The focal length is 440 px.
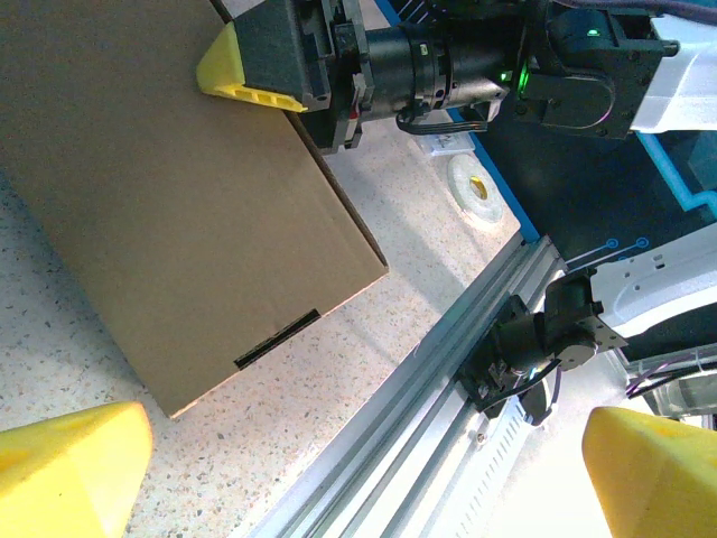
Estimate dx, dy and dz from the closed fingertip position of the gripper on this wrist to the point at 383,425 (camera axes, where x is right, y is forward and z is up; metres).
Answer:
(0.022, 0.307, -0.110)

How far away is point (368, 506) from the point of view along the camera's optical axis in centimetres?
35.7

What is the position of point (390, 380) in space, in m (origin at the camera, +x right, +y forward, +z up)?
(0.031, 0.427, -0.110)

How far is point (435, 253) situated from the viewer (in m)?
0.553

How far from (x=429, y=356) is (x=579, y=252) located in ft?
1.452

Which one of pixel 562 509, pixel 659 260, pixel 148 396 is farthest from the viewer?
pixel 562 509

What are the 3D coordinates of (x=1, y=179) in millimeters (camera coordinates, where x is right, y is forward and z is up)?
(-233, 282, 58)

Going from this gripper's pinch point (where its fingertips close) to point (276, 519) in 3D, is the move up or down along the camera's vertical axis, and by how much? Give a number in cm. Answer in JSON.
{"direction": "down", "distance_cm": 14.4}

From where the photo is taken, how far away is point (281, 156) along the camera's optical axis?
0.821 feet

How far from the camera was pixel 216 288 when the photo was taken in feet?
0.834

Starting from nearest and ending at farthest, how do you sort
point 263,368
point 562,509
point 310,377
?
1. point 263,368
2. point 310,377
3. point 562,509

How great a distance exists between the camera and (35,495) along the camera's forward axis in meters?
0.064

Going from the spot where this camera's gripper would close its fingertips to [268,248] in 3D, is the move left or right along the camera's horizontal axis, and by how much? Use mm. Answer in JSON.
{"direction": "left", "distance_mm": 53}

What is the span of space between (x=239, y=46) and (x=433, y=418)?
37.0cm

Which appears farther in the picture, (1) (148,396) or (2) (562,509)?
(2) (562,509)

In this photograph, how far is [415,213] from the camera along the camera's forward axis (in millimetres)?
558

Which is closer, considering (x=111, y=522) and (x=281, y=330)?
(x=111, y=522)

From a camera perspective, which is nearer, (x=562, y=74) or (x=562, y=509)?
(x=562, y=74)

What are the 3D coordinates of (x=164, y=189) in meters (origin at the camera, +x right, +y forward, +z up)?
(-0.112, 0.250, 0.045)

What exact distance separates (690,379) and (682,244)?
1.605 feet

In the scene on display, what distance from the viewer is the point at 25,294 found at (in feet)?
0.873

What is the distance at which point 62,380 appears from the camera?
261mm

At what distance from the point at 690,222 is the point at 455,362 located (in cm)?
45.8

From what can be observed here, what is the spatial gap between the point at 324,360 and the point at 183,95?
0.778 ft

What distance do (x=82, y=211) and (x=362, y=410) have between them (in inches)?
10.62

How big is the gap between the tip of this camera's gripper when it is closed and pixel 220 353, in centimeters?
18.5

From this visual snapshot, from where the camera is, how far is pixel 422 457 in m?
0.413
